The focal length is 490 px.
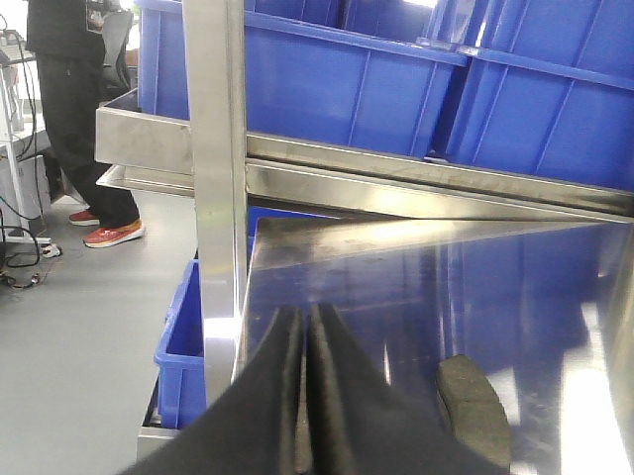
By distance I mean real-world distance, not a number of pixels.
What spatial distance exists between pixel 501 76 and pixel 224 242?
0.439m

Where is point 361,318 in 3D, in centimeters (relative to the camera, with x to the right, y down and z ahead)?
(5.2, 9.3, 44.3)

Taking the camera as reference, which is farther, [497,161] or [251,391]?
[497,161]

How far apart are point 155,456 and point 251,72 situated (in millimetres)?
631

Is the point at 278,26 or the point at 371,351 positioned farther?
the point at 278,26

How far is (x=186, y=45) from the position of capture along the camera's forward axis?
582mm

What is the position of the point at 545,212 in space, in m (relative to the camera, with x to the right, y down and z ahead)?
(0.313, -0.004, 0.636)

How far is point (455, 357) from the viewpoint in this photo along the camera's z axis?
0.369 meters

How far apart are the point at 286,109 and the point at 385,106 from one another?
138mm

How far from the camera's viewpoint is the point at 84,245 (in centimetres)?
228.7

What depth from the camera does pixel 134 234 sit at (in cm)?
239.0

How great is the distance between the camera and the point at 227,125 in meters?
0.621

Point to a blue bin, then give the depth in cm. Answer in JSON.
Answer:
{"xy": [182, 345], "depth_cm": 93.1}

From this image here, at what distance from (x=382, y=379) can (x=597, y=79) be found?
0.698 m

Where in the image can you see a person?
[73,110]

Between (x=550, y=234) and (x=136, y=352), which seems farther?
(x=136, y=352)

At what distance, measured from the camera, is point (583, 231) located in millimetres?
602

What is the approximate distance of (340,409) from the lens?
0.074 m

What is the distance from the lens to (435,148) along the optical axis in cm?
73.2
